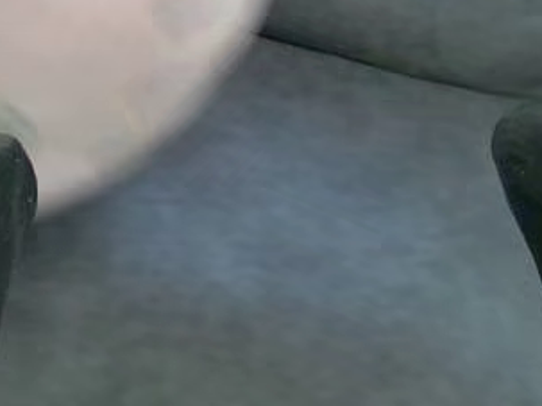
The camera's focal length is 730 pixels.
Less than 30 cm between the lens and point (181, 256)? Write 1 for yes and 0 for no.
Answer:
0
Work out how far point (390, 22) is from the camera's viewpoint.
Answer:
54.1 cm
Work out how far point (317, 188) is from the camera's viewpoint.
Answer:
46.9 cm
